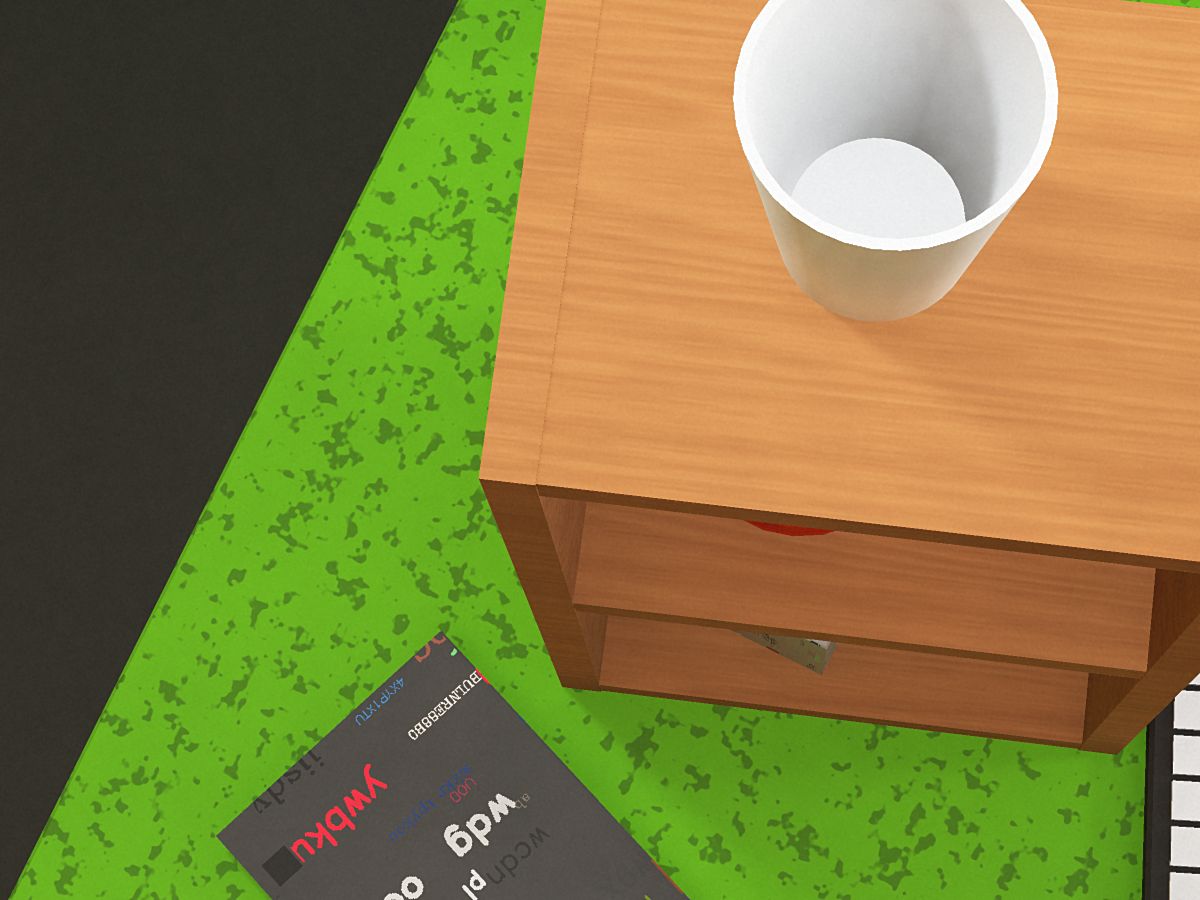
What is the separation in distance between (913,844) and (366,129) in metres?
0.897

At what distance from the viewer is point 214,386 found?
6.376 ft

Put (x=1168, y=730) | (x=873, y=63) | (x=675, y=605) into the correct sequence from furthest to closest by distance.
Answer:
(x=1168, y=730) → (x=675, y=605) → (x=873, y=63)

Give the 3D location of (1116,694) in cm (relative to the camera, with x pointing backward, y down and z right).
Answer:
(-110.7, 9.3, 19.7)

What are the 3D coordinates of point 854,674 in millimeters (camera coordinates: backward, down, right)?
(-1225, 95, 107)

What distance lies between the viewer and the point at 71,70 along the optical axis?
200.0cm

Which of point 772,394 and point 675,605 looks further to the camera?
point 675,605

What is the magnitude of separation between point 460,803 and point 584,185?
1.401 ft

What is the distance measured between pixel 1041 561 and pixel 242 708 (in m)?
0.386

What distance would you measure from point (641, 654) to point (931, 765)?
0.432 ft

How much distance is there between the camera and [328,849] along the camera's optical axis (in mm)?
1220

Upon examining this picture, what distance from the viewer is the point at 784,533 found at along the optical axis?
100.4 cm

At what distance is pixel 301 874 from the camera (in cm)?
121.8

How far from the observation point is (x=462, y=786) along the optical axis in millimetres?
1224

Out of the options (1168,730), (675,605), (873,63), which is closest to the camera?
(873,63)

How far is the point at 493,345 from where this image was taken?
1.282 meters

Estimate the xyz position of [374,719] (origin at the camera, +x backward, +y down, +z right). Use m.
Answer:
(-1.232, 0.114, -0.096)

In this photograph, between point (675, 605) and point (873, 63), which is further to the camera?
point (675, 605)

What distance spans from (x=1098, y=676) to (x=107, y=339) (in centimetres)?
95.6

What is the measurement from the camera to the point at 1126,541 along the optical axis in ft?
2.733

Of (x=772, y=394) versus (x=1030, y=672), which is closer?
(x=772, y=394)

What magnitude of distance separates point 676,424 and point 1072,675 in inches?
16.74

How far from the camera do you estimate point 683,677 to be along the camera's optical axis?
4.028 ft
